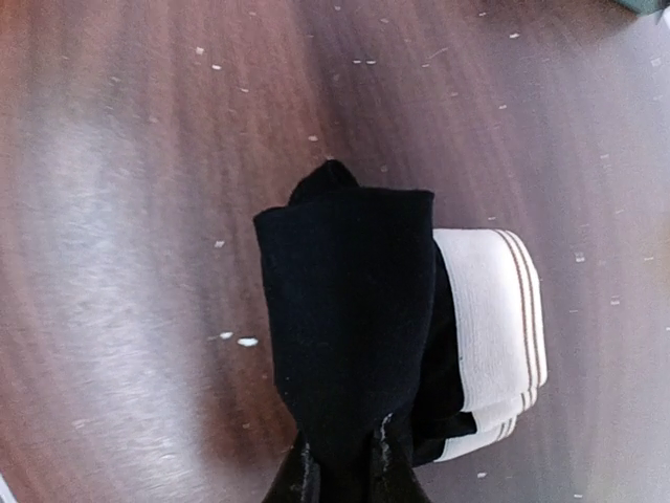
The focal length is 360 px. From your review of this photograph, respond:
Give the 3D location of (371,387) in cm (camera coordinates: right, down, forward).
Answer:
(0.7, 3.1, 7.5)

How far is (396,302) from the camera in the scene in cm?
7.8

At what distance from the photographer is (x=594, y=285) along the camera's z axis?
157 mm

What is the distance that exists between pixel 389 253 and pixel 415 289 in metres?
0.010

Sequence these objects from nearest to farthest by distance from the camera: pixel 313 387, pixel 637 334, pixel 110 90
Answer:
pixel 313 387 < pixel 110 90 < pixel 637 334

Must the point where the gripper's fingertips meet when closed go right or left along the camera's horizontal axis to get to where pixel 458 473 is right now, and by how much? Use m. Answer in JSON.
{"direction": "right", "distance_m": 0.050}

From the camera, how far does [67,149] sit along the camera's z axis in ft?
0.303

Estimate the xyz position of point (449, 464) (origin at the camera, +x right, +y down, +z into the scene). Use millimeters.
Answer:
(47, 92, 127)

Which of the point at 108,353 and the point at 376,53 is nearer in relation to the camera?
the point at 108,353

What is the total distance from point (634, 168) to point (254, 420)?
266mm

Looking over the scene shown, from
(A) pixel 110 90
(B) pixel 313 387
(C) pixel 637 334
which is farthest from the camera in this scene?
(C) pixel 637 334

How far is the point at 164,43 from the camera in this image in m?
0.103

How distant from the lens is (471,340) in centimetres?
9.8

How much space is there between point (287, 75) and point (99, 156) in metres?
0.071

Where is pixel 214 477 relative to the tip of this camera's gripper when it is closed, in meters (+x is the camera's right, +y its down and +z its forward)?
(-0.046, 0.025, 0.009)

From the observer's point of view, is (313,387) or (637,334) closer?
(313,387)

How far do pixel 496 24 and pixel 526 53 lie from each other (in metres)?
0.022

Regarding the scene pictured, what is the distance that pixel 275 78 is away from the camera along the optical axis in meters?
0.114

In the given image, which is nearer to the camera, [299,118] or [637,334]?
[299,118]

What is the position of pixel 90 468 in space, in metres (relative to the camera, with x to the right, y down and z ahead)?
(-0.089, 0.078, 0.088)

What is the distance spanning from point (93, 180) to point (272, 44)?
0.079m

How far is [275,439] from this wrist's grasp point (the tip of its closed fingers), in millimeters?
30

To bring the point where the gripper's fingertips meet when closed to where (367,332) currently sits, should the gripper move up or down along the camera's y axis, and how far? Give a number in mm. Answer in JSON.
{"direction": "up", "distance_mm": 36}

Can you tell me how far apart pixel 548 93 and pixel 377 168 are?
11.6cm

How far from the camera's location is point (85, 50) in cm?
9.4

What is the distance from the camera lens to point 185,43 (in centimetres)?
10.5

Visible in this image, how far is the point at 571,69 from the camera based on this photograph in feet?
0.538
